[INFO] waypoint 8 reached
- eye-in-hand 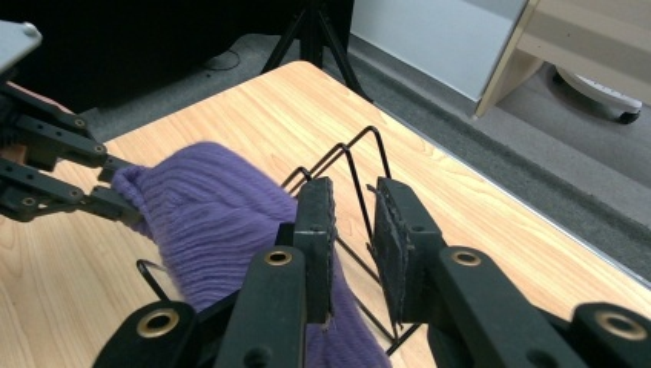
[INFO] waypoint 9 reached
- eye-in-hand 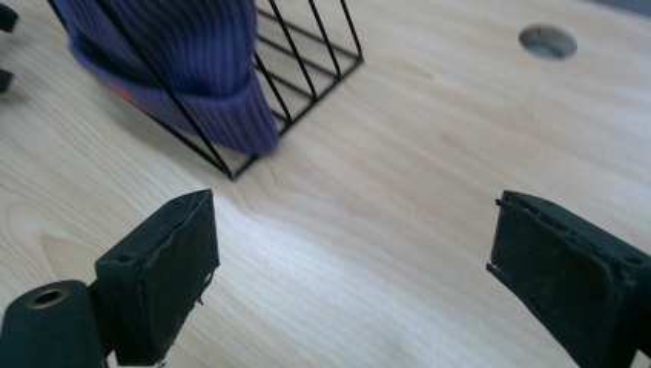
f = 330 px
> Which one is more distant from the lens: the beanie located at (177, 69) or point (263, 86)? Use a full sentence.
Looking at the beanie located at (177, 69) and point (263, 86), the one further back is point (263, 86).
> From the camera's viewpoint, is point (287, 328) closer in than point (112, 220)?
yes
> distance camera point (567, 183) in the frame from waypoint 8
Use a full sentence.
The camera is separated from point (567, 183) in the frame from waypoint 8 by 118.9 cm.
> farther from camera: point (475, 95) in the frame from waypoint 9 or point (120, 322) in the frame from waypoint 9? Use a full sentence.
Of point (475, 95) in the frame from waypoint 9 and point (120, 322) in the frame from waypoint 9, the more distant from the viewpoint is point (475, 95) in the frame from waypoint 9.
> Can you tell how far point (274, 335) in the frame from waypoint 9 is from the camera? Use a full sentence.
The camera sees point (274, 335) in the frame from waypoint 9 at a depth of 18.3 cm.
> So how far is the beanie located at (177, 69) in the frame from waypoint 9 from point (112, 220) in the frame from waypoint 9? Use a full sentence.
Taking depth into account, the beanie located at (177, 69) in the frame from waypoint 9 and point (112, 220) in the frame from waypoint 9 are 11.0 cm apart.
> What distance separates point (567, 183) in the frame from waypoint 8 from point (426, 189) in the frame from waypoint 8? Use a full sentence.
The actual distance between point (567, 183) in the frame from waypoint 8 and point (426, 189) in the frame from waypoint 8 is close to 107.5 cm.
